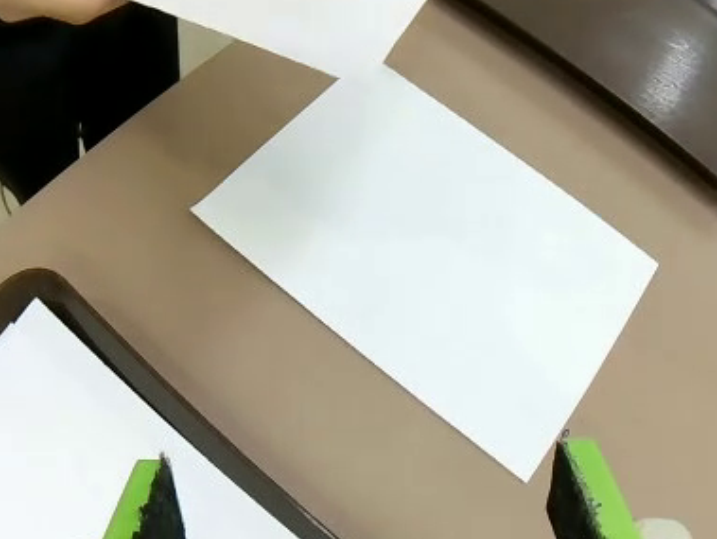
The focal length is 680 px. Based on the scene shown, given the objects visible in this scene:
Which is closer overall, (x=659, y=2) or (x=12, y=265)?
(x=12, y=265)

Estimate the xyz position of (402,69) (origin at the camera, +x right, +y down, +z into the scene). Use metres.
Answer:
(0.037, -0.170, 0.560)

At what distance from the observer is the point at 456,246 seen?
1.628 ft

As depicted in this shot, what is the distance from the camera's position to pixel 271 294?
1.502 feet

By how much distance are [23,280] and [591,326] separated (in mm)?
402

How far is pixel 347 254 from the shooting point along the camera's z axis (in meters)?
0.479

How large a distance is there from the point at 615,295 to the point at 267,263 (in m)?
0.264

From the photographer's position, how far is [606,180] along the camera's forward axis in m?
0.545

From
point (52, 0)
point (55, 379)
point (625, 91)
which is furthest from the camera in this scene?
point (625, 91)

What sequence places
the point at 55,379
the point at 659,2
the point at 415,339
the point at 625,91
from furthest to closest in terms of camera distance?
the point at 659,2 → the point at 625,91 → the point at 415,339 → the point at 55,379

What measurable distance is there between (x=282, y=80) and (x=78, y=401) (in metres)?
0.298

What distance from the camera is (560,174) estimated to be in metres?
0.540

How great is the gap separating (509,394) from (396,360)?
0.270ft

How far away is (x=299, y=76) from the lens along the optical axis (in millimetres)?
542

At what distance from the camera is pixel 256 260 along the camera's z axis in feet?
1.528

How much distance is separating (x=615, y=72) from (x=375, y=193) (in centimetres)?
28.2

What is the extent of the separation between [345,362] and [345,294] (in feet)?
0.159

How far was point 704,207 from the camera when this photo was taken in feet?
1.822

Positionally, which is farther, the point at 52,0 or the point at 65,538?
the point at 65,538

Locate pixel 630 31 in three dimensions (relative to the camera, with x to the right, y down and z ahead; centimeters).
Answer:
(27.8, -24.2, 62.9)

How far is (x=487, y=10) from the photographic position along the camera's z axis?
58.8cm

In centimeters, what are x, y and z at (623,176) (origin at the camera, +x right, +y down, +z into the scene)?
(22.7, -7.9, 55.1)
